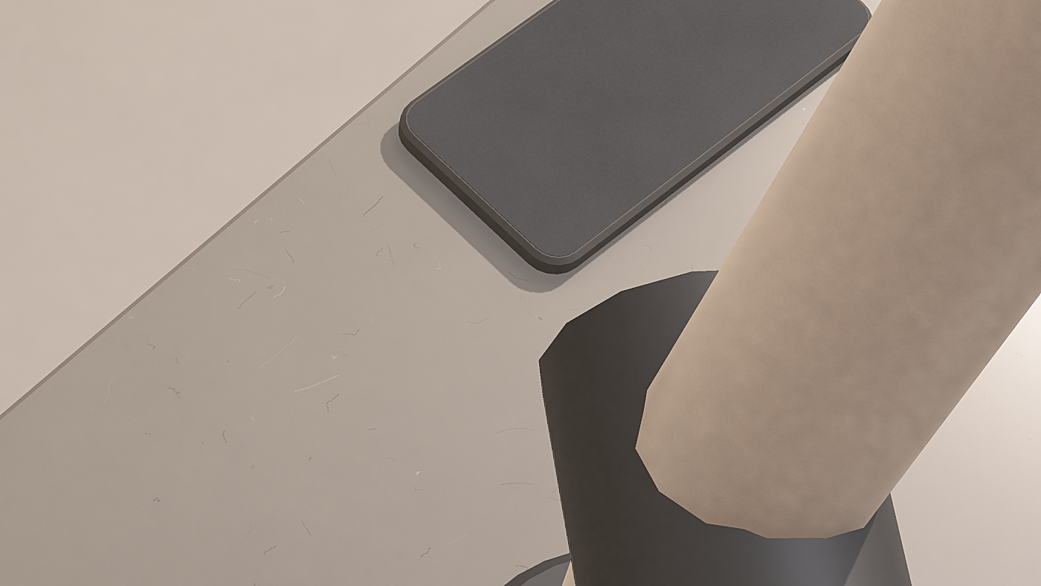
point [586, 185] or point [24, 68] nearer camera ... Point [586, 185]
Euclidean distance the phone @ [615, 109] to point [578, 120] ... 0.5 in
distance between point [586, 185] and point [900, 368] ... 12.7 in
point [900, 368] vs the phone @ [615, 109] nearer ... Point [900, 368]
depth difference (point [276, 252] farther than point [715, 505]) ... 9.4 in
